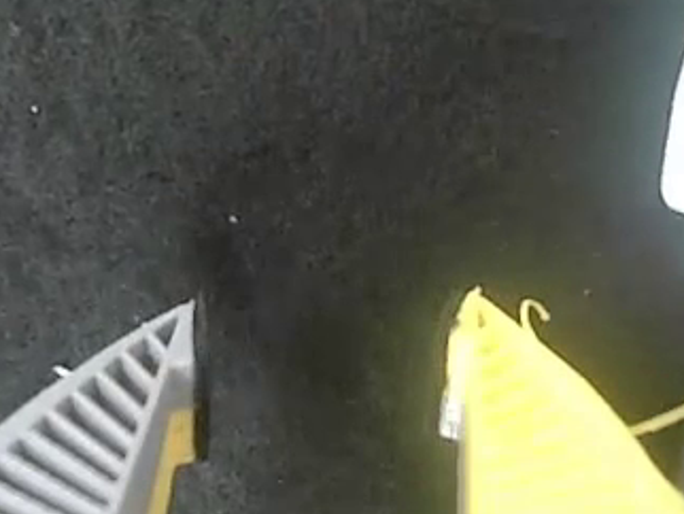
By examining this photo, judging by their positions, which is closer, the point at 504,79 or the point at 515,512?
the point at 515,512

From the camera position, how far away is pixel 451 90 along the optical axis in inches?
5.51

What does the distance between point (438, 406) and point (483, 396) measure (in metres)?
0.037

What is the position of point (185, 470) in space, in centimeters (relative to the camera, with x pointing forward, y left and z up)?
(14.1, 2.3, -3.1)

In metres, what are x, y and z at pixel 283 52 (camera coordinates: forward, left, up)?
(0.137, 0.008, 0.029)

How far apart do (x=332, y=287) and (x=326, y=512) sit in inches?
1.29

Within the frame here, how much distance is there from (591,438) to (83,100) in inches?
3.22

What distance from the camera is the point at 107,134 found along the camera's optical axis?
0.135m

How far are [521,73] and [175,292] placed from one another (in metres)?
0.060

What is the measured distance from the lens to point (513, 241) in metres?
0.143

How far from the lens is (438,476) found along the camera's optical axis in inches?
5.70

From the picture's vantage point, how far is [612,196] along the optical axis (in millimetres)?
144

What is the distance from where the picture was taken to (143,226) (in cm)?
13.7

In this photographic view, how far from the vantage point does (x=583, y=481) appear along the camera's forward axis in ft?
0.306

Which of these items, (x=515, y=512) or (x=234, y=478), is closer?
(x=515, y=512)

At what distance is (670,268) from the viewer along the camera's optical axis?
0.145m

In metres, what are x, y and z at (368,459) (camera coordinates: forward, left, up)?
(0.144, -0.004, -0.030)

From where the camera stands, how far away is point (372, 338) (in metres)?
0.142

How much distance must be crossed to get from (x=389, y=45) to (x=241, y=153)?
27 millimetres
